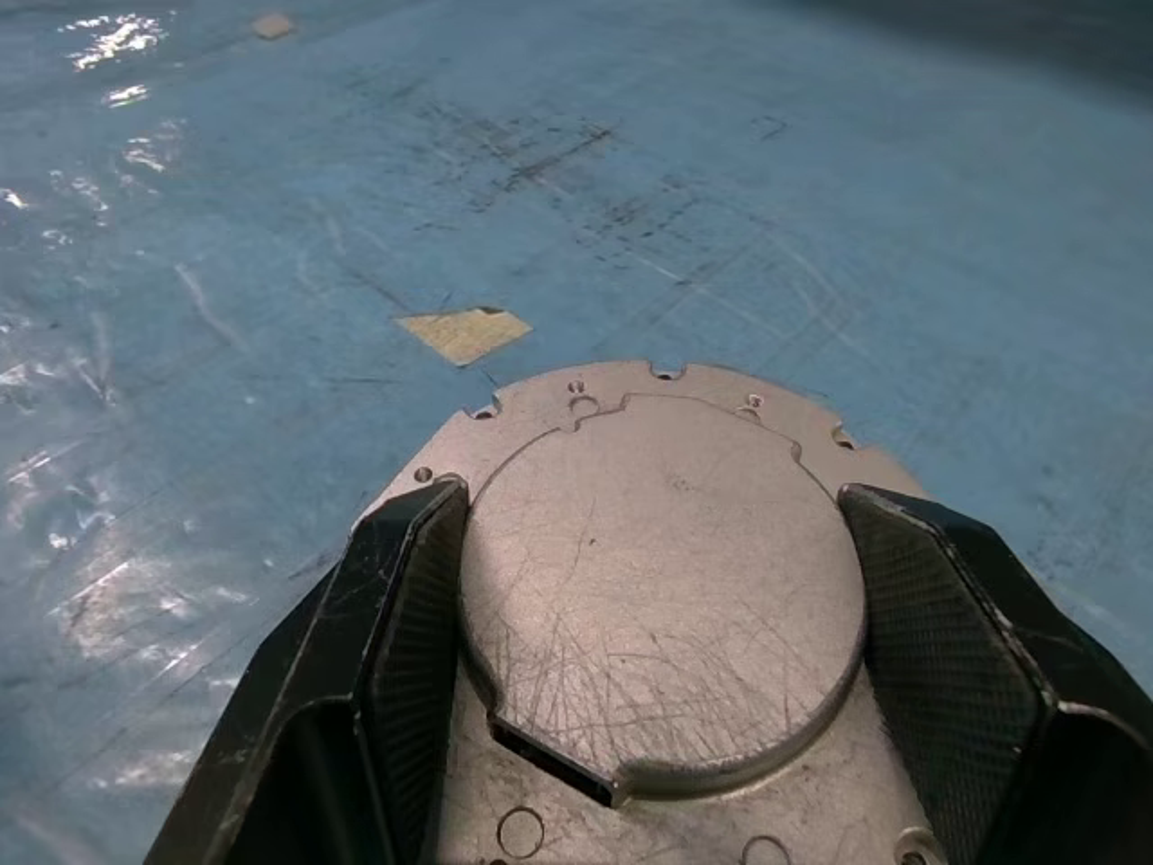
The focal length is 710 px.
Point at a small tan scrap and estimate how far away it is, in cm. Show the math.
Position in the image: (463, 332)
Endpoints: (425, 342), (530, 330)
Size in the image = sqrt((530 - 425)^2 + (342 - 330)^2) = 106 px
True size ≈ 2.8 cm
Depth = focal length * true size / size in the image = 710 * 2.8 / 106 = 18.8 cm
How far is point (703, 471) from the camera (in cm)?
10.6
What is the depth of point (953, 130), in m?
0.266
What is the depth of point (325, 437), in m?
0.167
